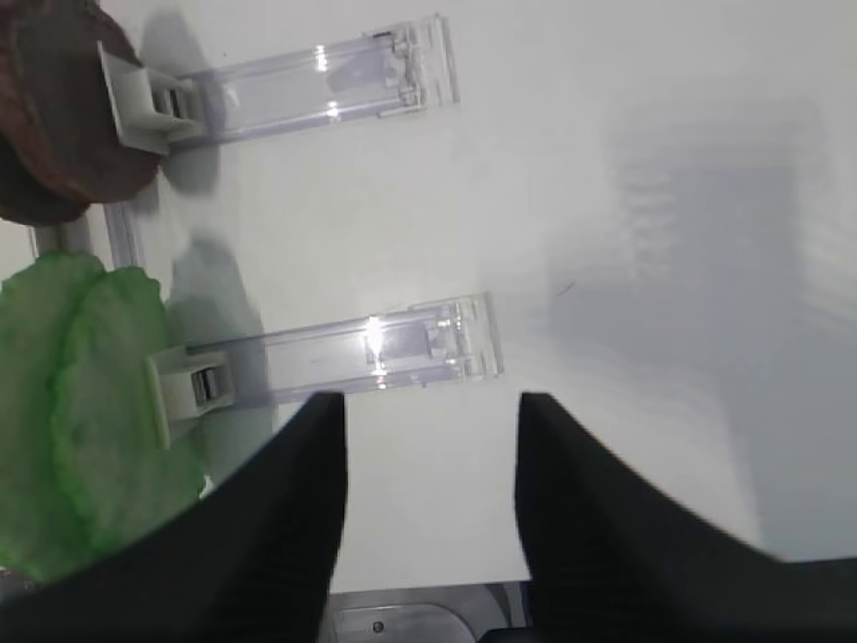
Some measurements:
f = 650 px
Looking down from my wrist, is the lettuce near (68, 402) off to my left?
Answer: Yes
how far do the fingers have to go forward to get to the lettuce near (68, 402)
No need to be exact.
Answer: ~0.09 meters
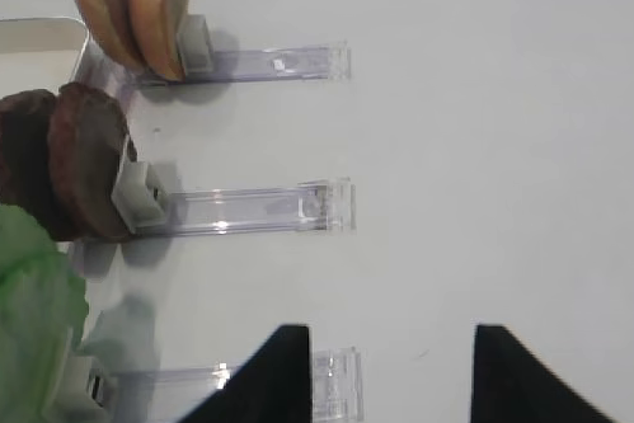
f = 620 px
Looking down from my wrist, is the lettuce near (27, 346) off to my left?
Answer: Yes
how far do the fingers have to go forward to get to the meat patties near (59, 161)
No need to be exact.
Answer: ~0.21 meters
